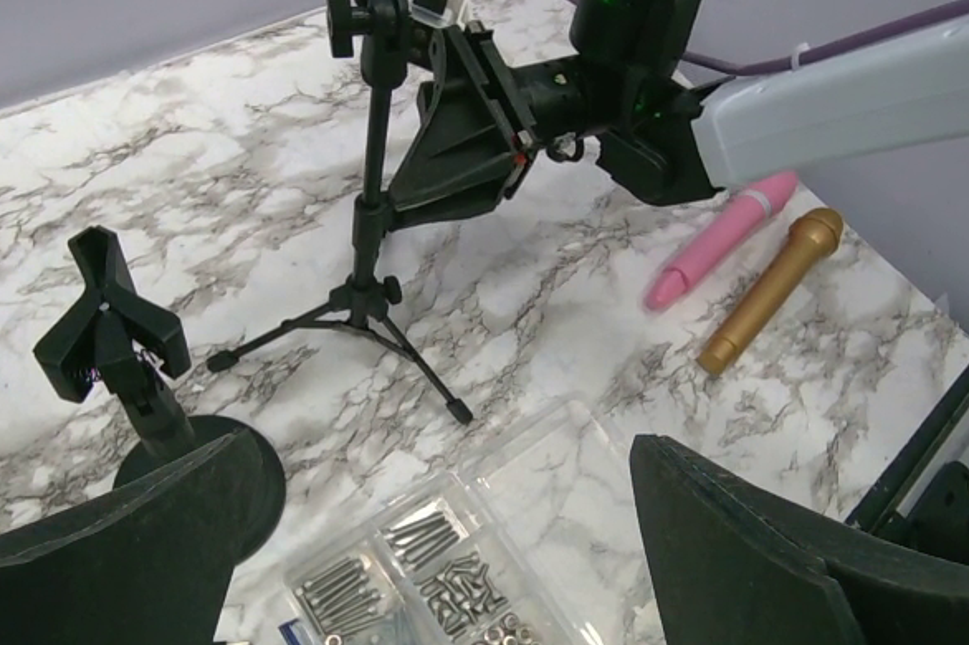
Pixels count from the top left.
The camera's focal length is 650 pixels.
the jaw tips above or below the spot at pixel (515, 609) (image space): Above.
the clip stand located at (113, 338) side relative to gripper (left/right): Left.
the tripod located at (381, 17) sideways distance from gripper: Left: 3.4 centimeters.
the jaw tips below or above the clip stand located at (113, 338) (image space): Below.
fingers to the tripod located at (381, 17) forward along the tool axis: 21.3 centimeters.
